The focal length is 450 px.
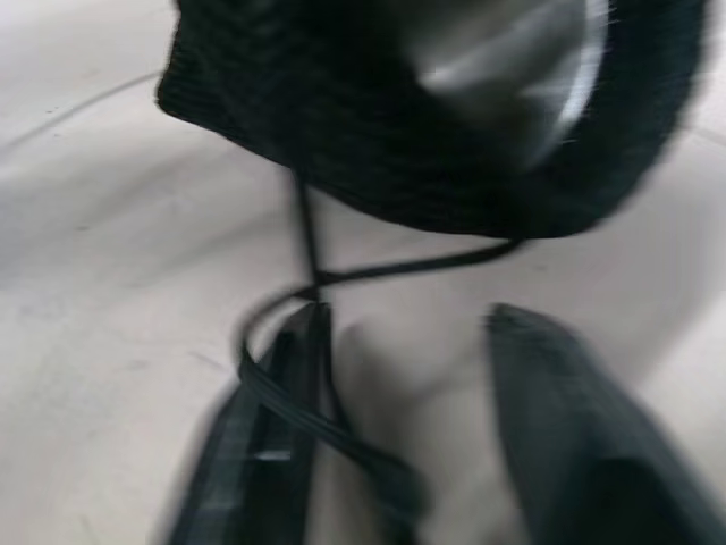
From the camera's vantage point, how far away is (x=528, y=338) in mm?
79

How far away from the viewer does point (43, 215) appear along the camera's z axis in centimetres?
14.7

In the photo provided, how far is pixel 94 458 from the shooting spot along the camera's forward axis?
94 millimetres

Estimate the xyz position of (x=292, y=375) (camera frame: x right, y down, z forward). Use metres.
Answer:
(-0.011, 0.016, 0.072)

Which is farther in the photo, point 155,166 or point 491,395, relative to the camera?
point 155,166

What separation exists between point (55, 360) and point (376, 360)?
0.265 ft

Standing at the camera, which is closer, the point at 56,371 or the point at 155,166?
the point at 56,371

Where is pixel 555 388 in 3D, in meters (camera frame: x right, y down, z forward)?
(0.029, 0.017, 0.067)

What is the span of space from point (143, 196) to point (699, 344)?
0.158m

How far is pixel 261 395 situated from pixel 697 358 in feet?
0.310

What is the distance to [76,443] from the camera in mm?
97

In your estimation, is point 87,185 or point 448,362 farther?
point 87,185

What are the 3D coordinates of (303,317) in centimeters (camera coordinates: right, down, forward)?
(-1.1, 0.9, 8.8)

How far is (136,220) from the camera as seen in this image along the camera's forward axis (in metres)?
0.138

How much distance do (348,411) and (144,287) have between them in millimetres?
67

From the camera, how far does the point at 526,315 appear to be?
86mm

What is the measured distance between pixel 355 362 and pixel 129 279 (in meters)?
0.069

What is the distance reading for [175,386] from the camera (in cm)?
10.3

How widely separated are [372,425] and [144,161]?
122 millimetres

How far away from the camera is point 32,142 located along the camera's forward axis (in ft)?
0.566

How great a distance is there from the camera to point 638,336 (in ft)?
0.329
